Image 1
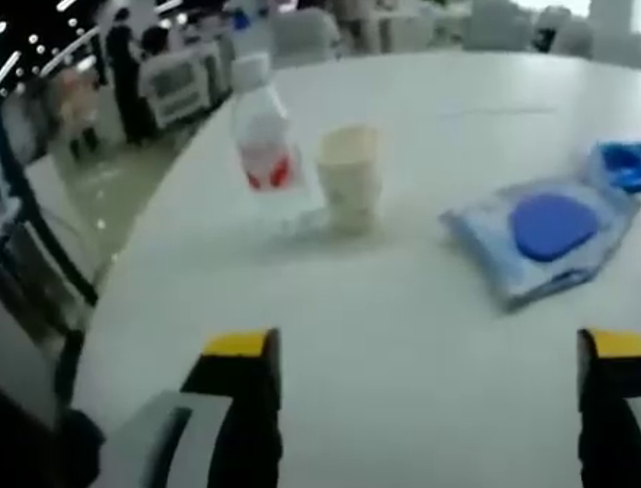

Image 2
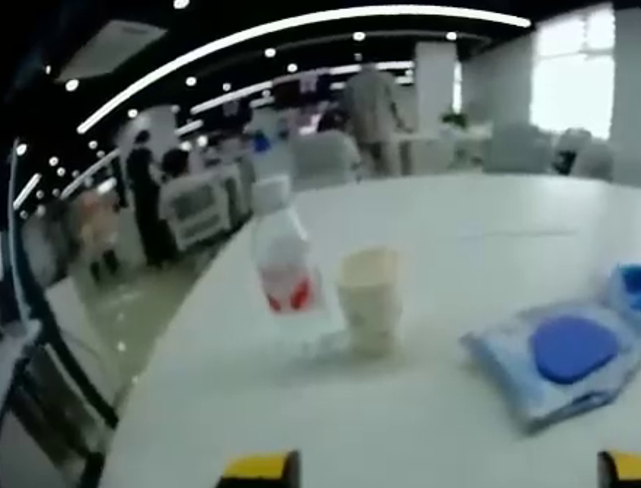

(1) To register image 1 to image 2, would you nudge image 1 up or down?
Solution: down
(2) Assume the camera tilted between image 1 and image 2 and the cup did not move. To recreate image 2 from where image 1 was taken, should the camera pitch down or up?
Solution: up
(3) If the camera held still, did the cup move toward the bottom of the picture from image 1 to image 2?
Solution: yes
